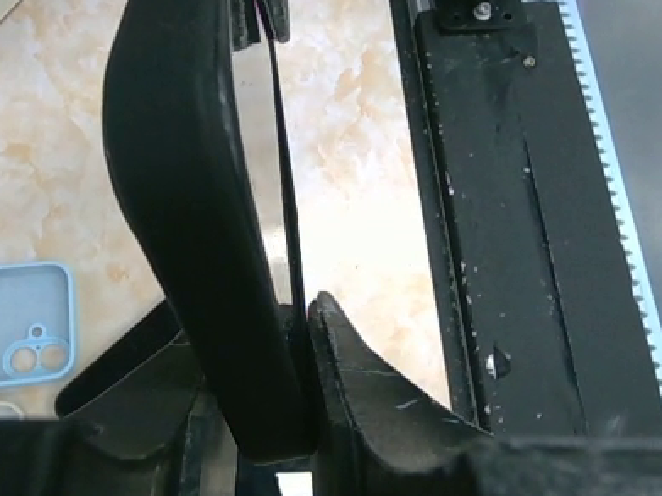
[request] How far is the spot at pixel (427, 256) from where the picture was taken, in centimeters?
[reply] That's 45.7 cm.
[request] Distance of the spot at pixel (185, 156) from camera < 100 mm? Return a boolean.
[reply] true
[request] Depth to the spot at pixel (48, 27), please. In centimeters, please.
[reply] 46.6 cm.
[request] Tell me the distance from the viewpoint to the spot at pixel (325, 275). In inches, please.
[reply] Around 17.4 in.
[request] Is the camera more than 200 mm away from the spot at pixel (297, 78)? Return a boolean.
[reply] true
